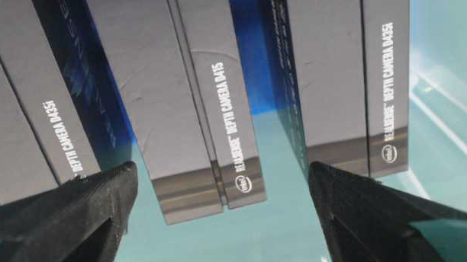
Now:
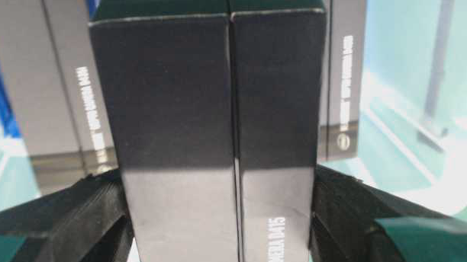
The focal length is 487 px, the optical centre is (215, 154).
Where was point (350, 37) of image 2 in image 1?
[390, 25]
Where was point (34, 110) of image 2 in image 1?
[1, 157]
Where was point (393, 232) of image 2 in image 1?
on the gripper
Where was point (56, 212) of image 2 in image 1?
on the gripper
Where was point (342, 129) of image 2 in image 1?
[387, 138]
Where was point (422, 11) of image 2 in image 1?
out of view
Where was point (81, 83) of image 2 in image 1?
[52, 119]
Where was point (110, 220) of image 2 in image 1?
on the gripper
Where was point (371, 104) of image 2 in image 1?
[421, 92]
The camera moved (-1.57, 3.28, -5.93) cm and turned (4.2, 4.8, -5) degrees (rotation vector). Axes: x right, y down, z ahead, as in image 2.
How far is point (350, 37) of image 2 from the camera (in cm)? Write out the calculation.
Match in image 1: (390, 25)
Lens distortion: small
Corrected for the turn = (390, 25) rotated by (-4.2, -4.8, 5) degrees = (351, 79)
Parallax in y = 79 - 37 = 42 px
Pixels from centre = 79 - 154 = -75 px
Depth = (focal length * move down - pixels from centre * move ahead) / parallax = (487 * 3.28 - (-75) * (-5.93)) / 42 = (1597.36 - 444.75) / 42 = 1152.61 / 42 = 27.4 cm
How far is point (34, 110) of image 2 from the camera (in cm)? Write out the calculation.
Match in image 1: (1, 157)
Lens distortion: small
Corrected for the turn = (1, 157) rotated by (-4.2, -4.8, 5) degrees = (-51, 172)
Parallax in x = -51 - 34 = -85 px
Pixels from centre = -51 - 215 = -266 px
Depth = (focal length * move right - pixels from centre * move ahead) / parallax = (487 * (-1.57) - (-266) * (-5.93)) / (-85) = (-764.59 - 1577.38) / (-85) = -2341.97 / (-85) = 27.6 cm
